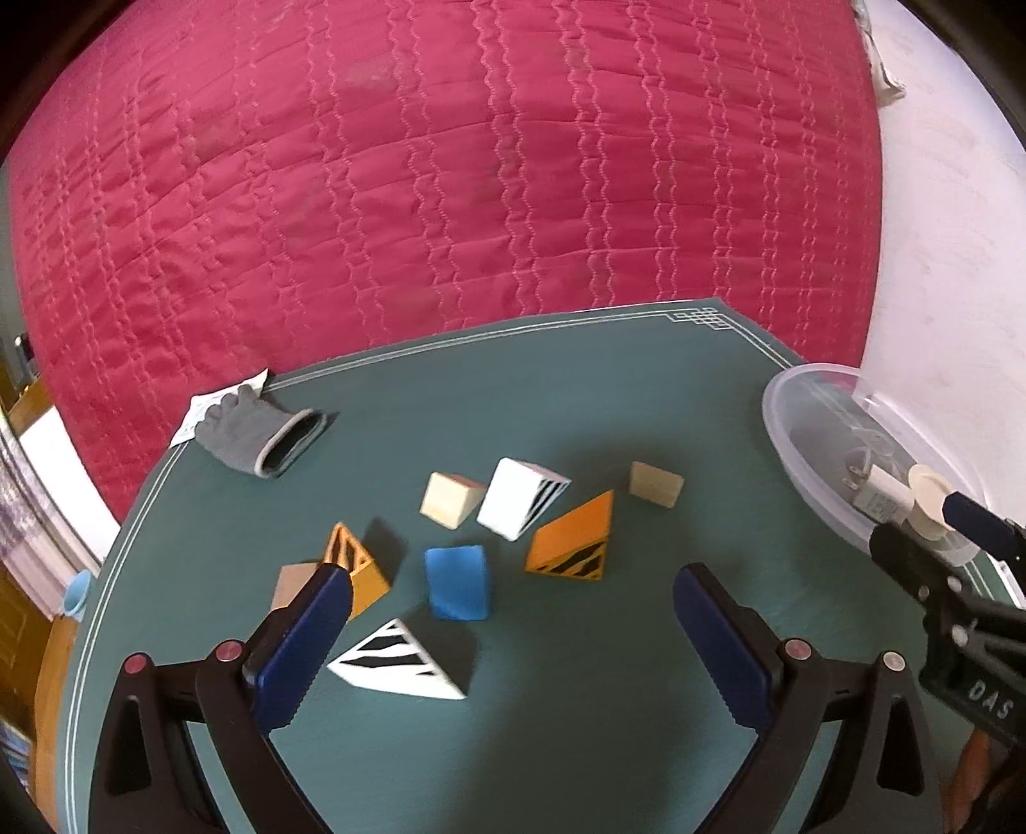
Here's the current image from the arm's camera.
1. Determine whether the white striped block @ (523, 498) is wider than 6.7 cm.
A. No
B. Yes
A. No
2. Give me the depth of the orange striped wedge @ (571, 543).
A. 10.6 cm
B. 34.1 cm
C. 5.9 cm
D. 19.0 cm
D. 19.0 cm
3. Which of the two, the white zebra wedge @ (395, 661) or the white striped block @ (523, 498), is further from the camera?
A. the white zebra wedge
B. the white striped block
B. the white striped block
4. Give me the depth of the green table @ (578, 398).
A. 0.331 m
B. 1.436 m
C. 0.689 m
A. 0.331 m
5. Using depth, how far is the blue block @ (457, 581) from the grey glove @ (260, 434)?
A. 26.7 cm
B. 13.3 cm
A. 26.7 cm
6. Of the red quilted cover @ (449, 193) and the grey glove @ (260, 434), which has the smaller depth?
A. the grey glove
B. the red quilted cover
A. the grey glove
